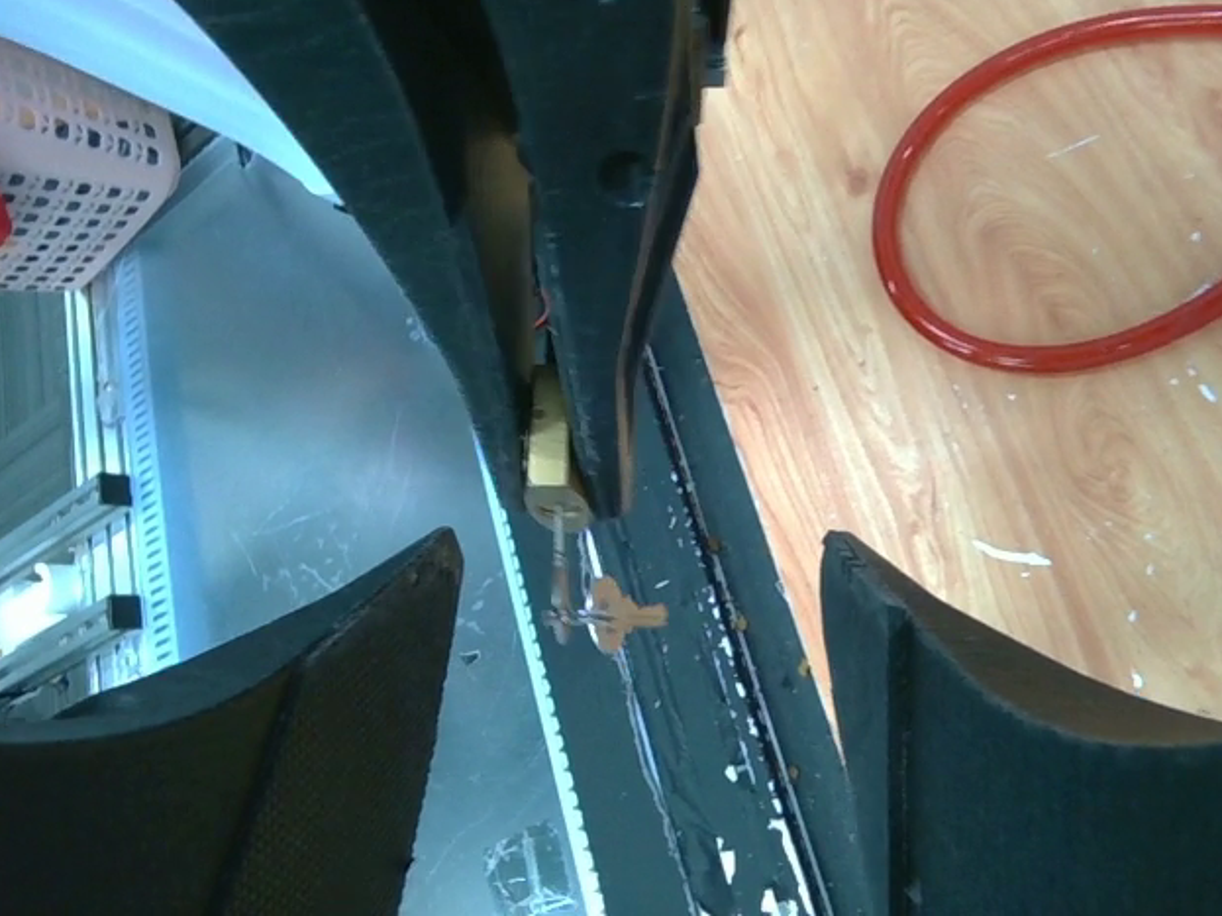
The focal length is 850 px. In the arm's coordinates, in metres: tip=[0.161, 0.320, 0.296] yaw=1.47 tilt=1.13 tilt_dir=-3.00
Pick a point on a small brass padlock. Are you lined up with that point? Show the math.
Small brass padlock: pixel (554, 469)
Spot straight below the gripper: (943, 593)
Gap right in the picture ≈ -0.018 m
Gap up in the picture ≈ 0.015 m
Picture right, in the arm's axes = (cos(yaw), sin(yaw)) = (cos(1.47), sin(1.47)) = (0.101, 0.995)
Picture up, in the arm's axes = (-sin(yaw), cos(yaw)) = (-0.995, 0.101)
Move = gap right × picture right + gap up × picture up = -0.018 × (0.101, 0.995) + 0.015 × (-0.995, 0.101) = (-0.017, -0.016) m
New position = tip + move = (0.161, 0.320) + (-0.017, -0.016) = (0.144, 0.304) m
Distance to move = √((-0.017)² + (-0.016)²) = 0.023 m
Lined up (within 0.02 m)? 0.023 ≥ 0.02, so no
